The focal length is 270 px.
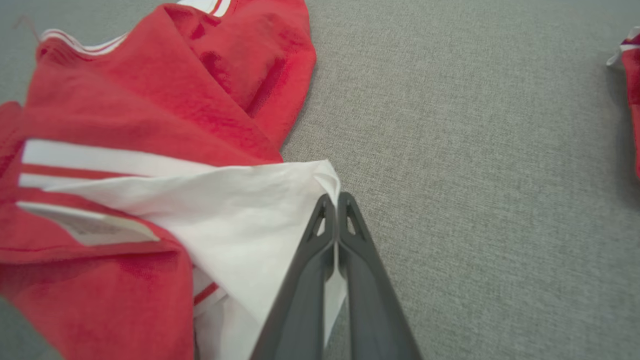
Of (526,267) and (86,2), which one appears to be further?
(86,2)

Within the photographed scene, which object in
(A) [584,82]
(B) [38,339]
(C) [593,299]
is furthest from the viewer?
(A) [584,82]

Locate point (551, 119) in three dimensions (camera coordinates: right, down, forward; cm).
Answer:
(13.8, -3.6, 15.2)

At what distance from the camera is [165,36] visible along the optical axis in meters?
0.132

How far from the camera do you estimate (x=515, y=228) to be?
12.3cm

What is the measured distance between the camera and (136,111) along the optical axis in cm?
10.3

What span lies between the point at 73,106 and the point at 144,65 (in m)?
0.039

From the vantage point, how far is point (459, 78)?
0.177 metres

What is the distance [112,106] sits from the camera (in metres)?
0.101

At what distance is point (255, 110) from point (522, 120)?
0.158 meters

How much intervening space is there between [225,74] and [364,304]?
130mm

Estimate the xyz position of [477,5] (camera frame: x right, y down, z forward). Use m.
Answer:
(0.143, -0.159, 0.234)

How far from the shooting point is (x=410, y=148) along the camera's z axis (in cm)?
15.1

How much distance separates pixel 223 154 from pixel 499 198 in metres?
0.134

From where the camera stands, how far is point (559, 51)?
0.187 m

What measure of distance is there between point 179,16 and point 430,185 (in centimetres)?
16.6

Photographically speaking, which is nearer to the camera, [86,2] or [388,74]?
[388,74]

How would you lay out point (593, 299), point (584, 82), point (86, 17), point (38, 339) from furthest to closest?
point (86, 17) → point (584, 82) → point (38, 339) → point (593, 299)

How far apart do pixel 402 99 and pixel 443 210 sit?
0.255 ft

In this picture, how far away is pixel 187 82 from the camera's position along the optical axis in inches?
5.00

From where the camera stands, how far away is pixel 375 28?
218 millimetres

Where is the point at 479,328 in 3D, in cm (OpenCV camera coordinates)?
(6.6, 6.1, 10.7)
